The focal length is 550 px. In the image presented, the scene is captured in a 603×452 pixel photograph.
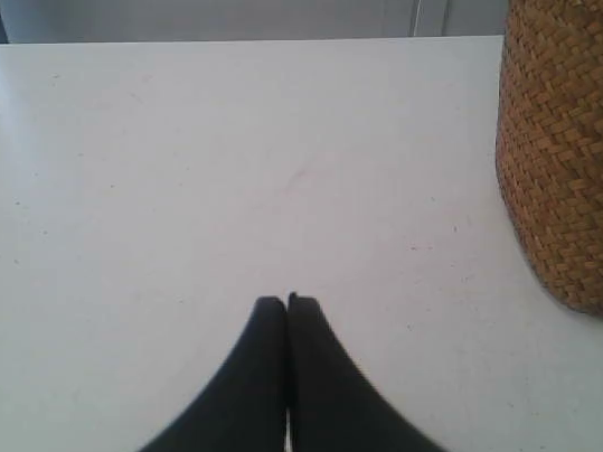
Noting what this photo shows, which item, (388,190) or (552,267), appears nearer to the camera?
(552,267)

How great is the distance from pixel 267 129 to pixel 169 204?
0.145m

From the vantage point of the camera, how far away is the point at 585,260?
0.309 meters

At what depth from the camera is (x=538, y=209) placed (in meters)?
0.329

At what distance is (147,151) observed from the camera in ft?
1.573

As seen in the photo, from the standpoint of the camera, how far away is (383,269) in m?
0.363

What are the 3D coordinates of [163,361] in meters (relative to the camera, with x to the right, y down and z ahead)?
(-0.074, 0.073, 0.299)

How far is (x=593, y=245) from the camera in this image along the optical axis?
30.0 cm

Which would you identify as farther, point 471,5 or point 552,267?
point 471,5

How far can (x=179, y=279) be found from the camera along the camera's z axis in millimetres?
350

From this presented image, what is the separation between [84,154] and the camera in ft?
1.547

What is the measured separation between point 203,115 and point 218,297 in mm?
255

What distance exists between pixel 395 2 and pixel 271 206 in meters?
0.807

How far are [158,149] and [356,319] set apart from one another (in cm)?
25.4

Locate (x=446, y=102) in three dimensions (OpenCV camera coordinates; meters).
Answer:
(0.150, -0.128, 0.569)

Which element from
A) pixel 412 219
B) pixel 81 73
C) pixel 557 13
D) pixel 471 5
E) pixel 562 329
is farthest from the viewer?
pixel 471 5

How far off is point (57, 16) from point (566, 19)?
3.420 ft

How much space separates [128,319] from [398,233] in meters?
0.191

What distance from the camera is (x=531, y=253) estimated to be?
1.153ft

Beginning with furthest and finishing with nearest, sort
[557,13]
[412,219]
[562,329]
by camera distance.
[412,219] > [562,329] > [557,13]

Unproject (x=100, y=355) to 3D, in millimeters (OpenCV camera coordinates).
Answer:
(-109, 70, 301)

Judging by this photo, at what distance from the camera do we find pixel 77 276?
349 millimetres
